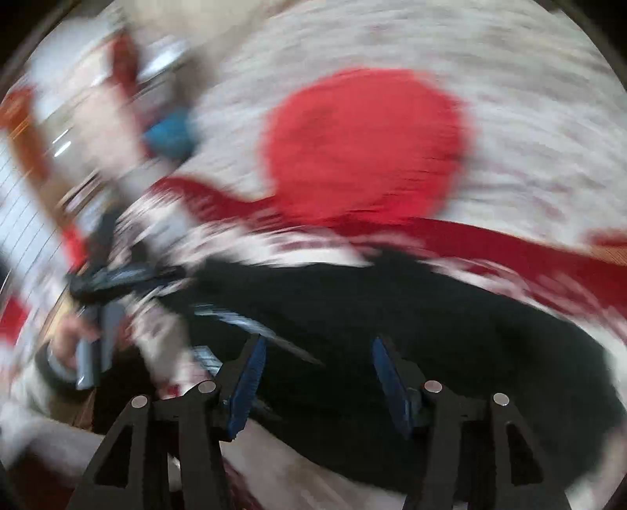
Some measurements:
Input: Estimate the depth separation of the point at (347, 125) relative to the point at (390, 436).
Output: About 185 mm.
Input: Between the point at (153, 175) and the point at (143, 208), which is further from where the shot was taken?
Output: The point at (153, 175).
Input: For the log: distance between the point at (390, 436) and the point at (359, 420)?
Output: About 29 mm.
Input: Hey, which is nearer the camera, the point at (350, 355) or the point at (359, 420)?
Output: The point at (359, 420).
Input: Please estimate how far the point at (143, 208) lies from the point at (401, 384).
Output: About 823 mm.
Input: Estimate the camera's range to the point at (401, 384).
Output: About 79 mm.
Input: Tell me the distance between the point at (153, 175) and the point at (350, 355).
Output: About 1613 mm.
